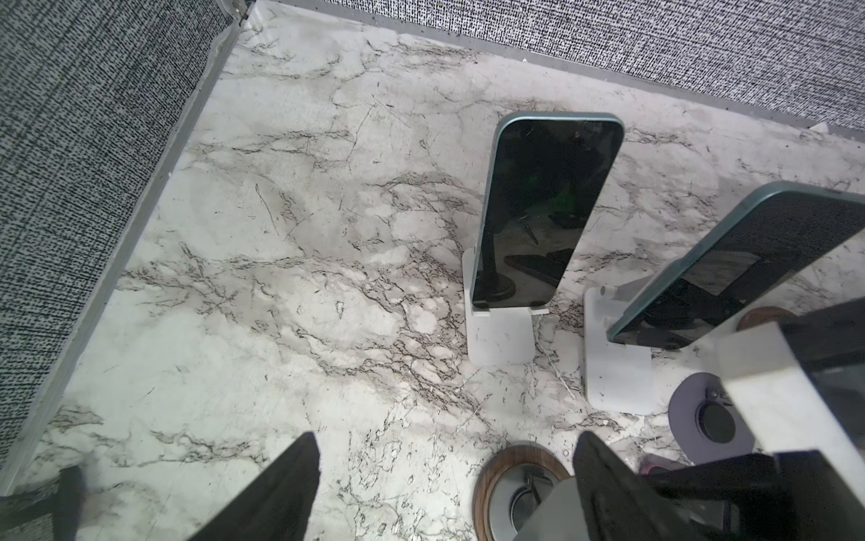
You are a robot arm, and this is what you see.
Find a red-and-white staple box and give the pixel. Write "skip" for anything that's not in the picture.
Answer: skip
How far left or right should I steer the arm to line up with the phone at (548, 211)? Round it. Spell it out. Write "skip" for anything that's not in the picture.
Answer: right seven centimetres
